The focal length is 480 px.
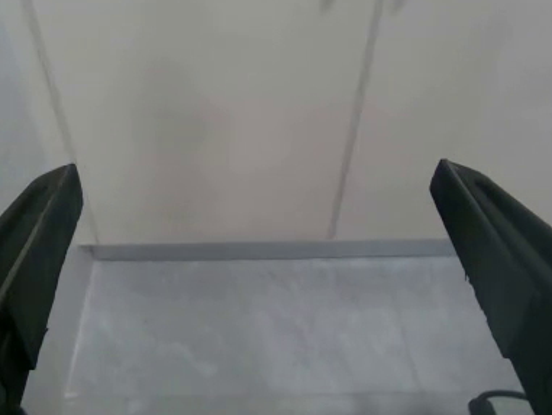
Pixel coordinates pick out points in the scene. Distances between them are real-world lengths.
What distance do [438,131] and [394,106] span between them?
3.30 inches

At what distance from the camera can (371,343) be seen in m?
0.828

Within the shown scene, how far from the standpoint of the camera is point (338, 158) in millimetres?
698

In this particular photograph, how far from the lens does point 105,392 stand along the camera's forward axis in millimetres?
722

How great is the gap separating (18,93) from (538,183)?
2.508 feet

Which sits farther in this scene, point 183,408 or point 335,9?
point 183,408

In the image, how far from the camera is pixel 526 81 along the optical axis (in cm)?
64.6

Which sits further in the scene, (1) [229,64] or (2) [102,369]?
(2) [102,369]

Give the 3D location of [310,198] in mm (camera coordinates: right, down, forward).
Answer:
(51, -15, 750)

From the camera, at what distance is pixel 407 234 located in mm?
837

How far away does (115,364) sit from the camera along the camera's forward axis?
752 millimetres

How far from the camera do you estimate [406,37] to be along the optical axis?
0.576 meters

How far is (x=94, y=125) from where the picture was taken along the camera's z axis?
0.614m

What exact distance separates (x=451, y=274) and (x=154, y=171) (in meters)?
0.600

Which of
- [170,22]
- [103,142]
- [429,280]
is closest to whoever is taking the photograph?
[170,22]

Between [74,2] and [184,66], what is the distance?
0.142 m

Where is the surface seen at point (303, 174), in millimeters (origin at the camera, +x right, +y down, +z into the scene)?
(38, -48, 714)
